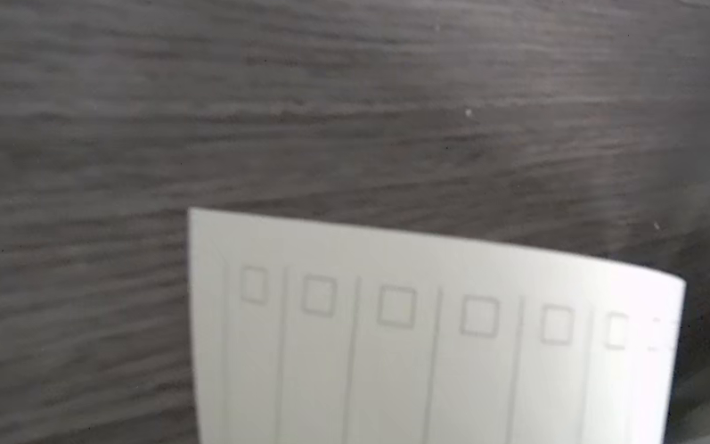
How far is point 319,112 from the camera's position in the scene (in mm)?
98

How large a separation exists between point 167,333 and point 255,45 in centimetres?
4.1

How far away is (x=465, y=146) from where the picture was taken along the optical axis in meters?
0.112

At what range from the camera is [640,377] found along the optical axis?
0.260 ft

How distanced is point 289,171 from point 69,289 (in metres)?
0.034

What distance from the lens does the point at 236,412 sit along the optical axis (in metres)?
0.089

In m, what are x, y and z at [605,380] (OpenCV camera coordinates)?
(0.035, 0.021, 0.077)

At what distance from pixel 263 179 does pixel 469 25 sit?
0.157 feet

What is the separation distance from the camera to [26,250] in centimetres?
8.0

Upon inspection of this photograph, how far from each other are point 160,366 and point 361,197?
4.0cm

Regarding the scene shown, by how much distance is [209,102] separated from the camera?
0.090 metres

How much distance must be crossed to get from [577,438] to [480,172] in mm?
53

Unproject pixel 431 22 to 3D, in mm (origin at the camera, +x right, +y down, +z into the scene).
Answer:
(14, -32, 108)

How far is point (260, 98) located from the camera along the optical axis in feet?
0.307

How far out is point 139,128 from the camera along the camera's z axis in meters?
0.086

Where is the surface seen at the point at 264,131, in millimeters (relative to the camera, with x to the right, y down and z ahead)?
(-13, -12, 94)

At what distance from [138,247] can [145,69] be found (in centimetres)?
2.2

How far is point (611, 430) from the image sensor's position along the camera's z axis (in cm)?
7.8
